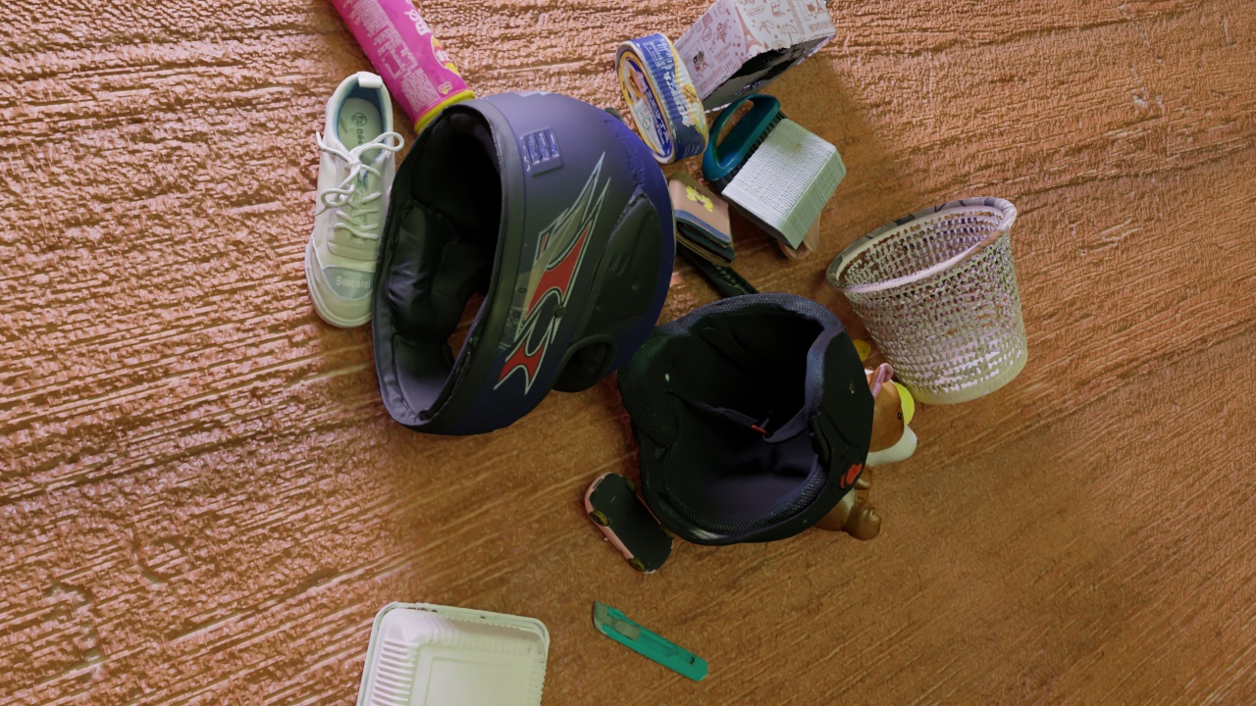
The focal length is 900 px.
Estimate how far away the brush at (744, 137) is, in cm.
107.2
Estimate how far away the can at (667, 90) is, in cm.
102.7
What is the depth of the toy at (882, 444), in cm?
101.8
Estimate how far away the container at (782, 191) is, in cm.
102.4
